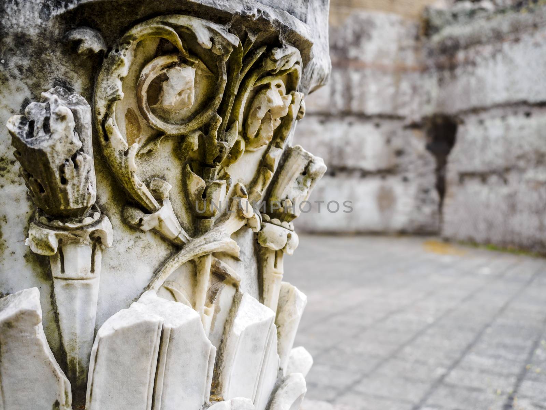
Prompt: I'd like the distance from the camera to the stone carving at pixel (64, 213). Use metres.
Response: Roughly 1.22 m.

Prompt: what is distance of the point at (149, 73) to the camera
Use metres.
Response: The camera is 1.24 m from the point at (149, 73).

Prompt: Measure the stone carving at pixel (64, 213) to the point at (40, 168), straight line. Use metres.
Response: It comes to 0.08 m.

Prompt: Estimate how far the point at (70, 46) lies from the point at (93, 25) in the physical scene. Use metres.
Response: About 0.05 m apart.

Prompt: What is the distance between the camera and the point at (93, 25) (metres)?
Response: That's 1.21 m.

